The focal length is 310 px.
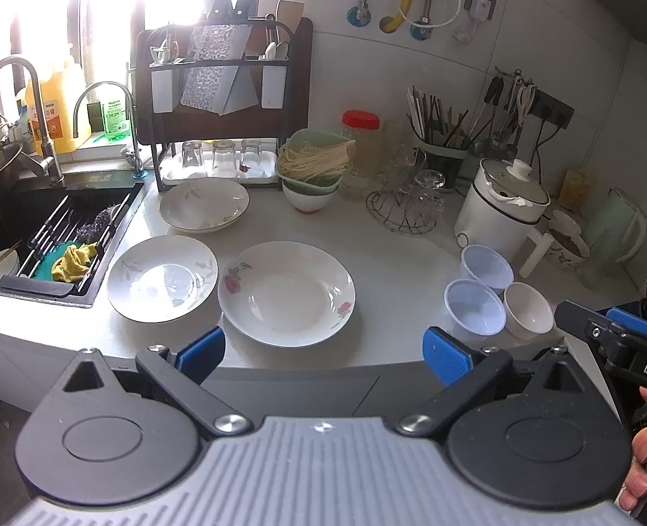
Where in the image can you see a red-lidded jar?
[361,143]

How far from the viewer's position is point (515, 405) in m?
0.060

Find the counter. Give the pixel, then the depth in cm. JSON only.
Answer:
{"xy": [401, 261], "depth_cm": 60.1}

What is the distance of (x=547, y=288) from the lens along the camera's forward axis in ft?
2.010

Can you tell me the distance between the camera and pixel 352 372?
430mm

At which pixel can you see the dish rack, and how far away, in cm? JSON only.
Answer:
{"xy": [224, 118], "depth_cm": 60.5}

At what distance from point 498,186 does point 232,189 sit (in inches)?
21.00

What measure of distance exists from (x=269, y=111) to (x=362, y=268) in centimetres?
37.2

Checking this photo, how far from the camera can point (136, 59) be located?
499 mm

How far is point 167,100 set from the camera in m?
0.520

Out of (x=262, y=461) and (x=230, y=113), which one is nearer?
(x=262, y=461)

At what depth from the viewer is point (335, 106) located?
2.395ft

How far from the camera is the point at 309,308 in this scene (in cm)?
48.1

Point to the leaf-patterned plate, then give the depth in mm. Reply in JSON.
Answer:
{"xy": [163, 278], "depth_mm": 483}

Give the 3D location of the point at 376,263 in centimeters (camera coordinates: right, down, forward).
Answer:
(9.8, 0.0, 58.7)

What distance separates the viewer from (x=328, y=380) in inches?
16.92

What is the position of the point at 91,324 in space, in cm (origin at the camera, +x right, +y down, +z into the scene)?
(-36.1, 9.6, 39.5)

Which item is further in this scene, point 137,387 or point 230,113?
point 230,113

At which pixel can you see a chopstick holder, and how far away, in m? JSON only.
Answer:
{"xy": [441, 139], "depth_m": 0.722}

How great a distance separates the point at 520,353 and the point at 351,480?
23.48 inches

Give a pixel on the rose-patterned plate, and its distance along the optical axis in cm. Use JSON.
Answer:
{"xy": [287, 293], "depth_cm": 49.7}

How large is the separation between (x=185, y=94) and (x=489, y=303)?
2.265ft
